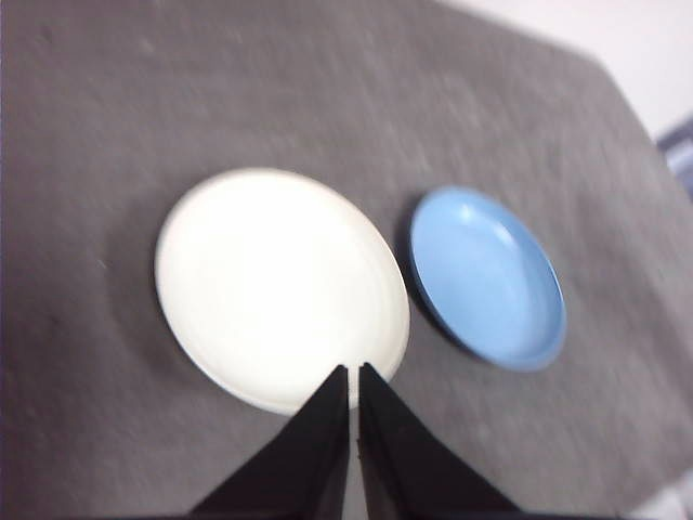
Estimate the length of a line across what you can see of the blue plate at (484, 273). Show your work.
Real span ≈ 20.2 cm
Edge pixels: (423, 199), (551, 360)
Span in pixels = sqrt((551 - 423)^2 + (360 - 199)^2) = 206 px
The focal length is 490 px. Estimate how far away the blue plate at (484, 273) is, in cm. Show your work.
Depth = focal length * real span / span in pixels = 490 * 20.2 / 206 = 48.0 cm
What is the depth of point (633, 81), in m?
1.016
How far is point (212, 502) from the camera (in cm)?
7.0
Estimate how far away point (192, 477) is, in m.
0.297
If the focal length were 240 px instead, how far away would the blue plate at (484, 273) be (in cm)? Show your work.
Depth = focal length * real span / span in pixels = 240 * 20.2 / 206 = 23.5 cm
